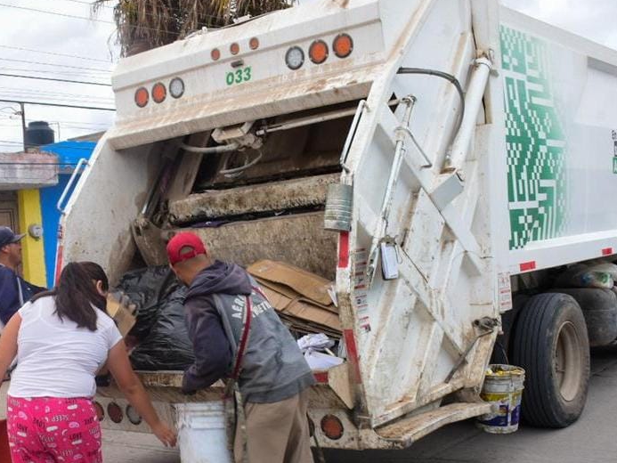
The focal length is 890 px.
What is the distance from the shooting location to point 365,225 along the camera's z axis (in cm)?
418

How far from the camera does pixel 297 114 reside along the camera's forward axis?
5562 millimetres

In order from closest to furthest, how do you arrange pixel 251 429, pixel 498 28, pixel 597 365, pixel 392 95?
1. pixel 251 429
2. pixel 392 95
3. pixel 498 28
4. pixel 597 365

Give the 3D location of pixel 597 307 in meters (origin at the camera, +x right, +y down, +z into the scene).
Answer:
(2.31, 0.61, 7.14)

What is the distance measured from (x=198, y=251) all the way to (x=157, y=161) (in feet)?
6.97

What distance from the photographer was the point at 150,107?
18.5ft

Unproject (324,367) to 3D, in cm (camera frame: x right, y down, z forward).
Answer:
(7, 63, 411)

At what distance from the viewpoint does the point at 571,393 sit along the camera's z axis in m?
6.28

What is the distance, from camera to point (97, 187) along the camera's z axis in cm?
546

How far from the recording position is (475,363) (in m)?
4.93

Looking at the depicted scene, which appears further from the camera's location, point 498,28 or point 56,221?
point 56,221

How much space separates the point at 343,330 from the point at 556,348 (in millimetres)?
2751

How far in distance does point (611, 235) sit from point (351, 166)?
4035 mm

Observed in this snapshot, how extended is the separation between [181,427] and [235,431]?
9.7 inches

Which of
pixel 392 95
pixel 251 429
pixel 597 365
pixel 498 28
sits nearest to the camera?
pixel 251 429

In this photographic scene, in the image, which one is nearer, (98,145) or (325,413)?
(325,413)

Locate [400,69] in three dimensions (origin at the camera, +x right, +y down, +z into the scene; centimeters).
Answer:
(47, -83, 465)

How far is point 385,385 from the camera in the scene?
428cm

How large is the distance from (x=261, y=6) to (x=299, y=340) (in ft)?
31.3

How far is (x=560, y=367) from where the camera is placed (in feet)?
20.9

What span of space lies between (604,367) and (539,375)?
3.07 m

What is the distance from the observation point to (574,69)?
686cm
